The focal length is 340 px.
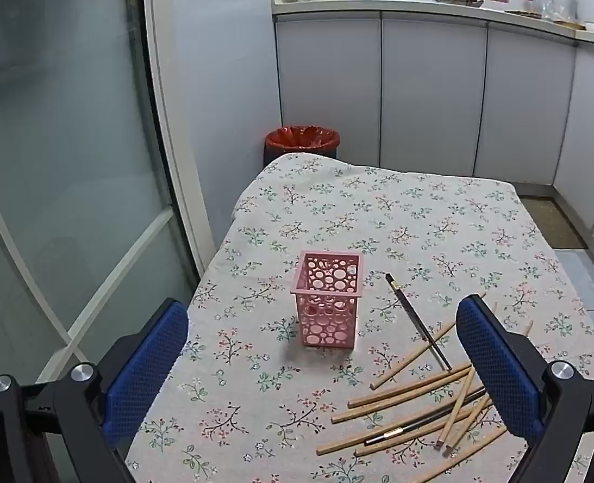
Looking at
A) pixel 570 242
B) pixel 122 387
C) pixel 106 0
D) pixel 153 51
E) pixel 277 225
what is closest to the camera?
pixel 122 387

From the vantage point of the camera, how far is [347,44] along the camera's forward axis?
3.419 feet

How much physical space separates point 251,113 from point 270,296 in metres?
0.71

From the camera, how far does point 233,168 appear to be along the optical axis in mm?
924

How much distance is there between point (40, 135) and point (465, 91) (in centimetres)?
125.6

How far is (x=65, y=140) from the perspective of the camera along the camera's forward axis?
26.2 centimetres

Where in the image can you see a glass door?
(30,121)

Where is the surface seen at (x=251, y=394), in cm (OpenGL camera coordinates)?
(-5.5, -17.7, -35.8)

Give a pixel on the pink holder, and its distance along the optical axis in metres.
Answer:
(327, 306), 0.365 metres

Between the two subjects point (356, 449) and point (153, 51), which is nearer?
point (356, 449)

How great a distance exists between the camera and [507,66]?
3.022ft

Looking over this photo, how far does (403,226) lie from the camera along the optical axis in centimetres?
60.6

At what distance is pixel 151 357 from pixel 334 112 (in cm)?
125.0

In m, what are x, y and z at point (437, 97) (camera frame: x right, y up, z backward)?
(0.513, 0.525, -1.071)

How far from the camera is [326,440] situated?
0.999ft

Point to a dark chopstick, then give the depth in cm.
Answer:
[416, 322], 42.5 cm

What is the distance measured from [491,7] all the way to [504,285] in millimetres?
1549

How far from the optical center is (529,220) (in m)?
0.57

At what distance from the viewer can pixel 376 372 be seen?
0.37m

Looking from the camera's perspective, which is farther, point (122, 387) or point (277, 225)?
point (277, 225)
